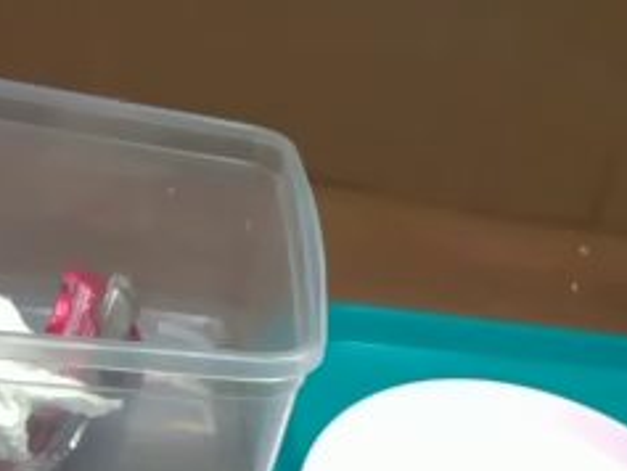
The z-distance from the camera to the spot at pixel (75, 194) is 0.40 m.
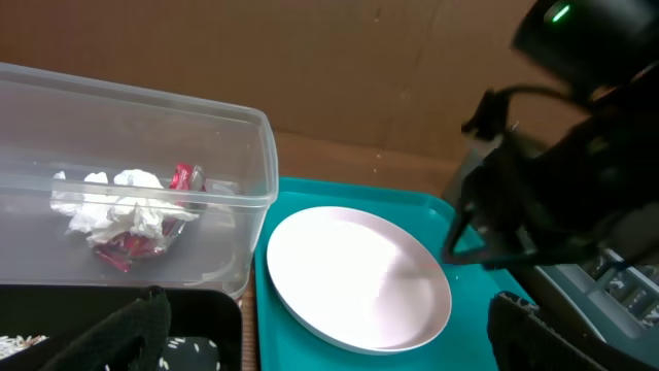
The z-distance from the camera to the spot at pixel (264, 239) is 0.35 m.
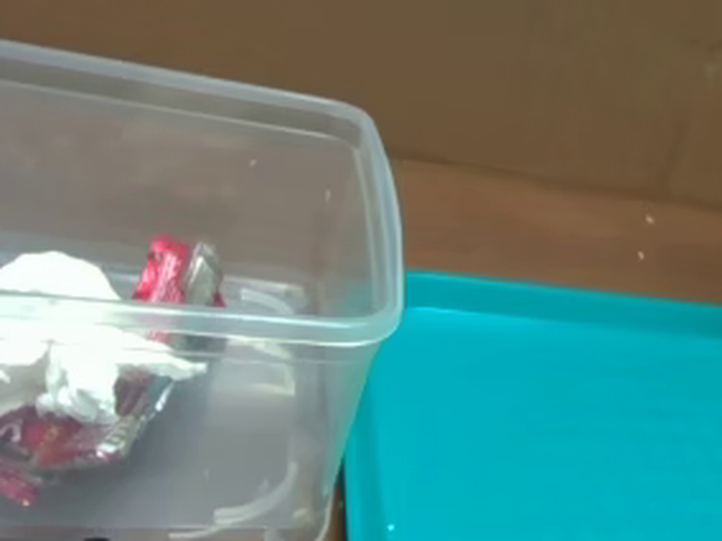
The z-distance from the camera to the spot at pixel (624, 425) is 0.38 m.
